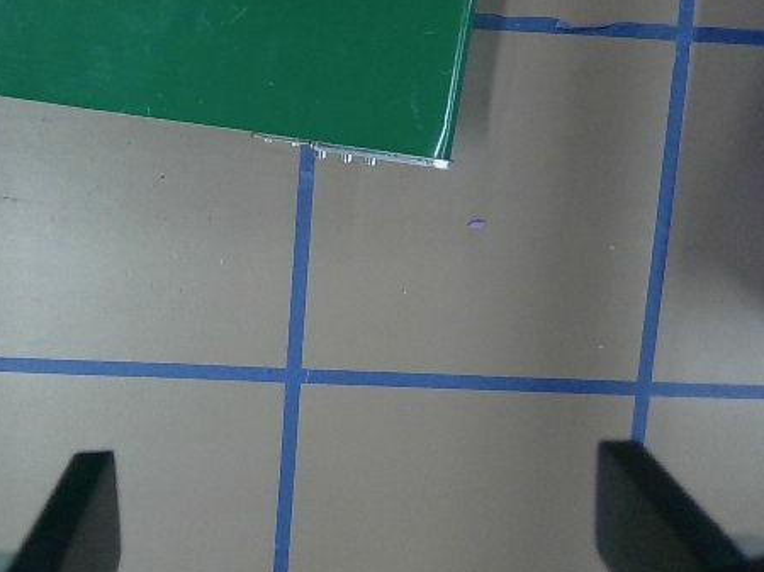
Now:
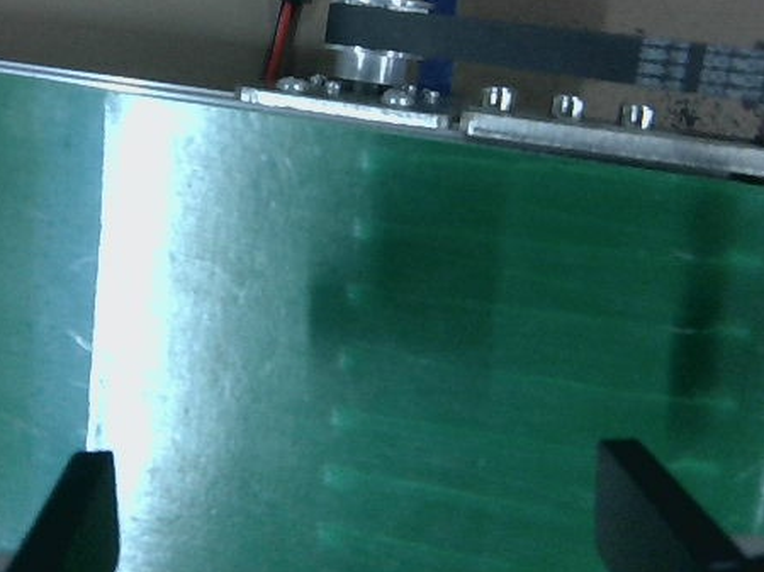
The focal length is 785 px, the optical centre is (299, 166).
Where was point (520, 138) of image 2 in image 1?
out of view
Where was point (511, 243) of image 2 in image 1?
out of view
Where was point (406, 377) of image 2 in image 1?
out of view
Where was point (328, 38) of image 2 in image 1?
out of view
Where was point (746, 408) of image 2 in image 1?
out of view
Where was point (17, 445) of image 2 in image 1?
[142, 19]
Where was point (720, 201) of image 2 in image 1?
out of view
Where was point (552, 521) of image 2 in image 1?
[386, 26]
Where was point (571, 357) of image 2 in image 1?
out of view
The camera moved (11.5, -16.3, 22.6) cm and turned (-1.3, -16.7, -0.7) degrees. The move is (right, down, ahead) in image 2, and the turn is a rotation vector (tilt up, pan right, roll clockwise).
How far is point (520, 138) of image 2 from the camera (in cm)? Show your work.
Match in image 1: out of view, so can't triangulate
Depth by eye ≈ 16.3 cm
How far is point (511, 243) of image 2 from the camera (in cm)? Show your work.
Match in image 1: out of view, so can't triangulate
Depth by eye ≈ 16.6 cm
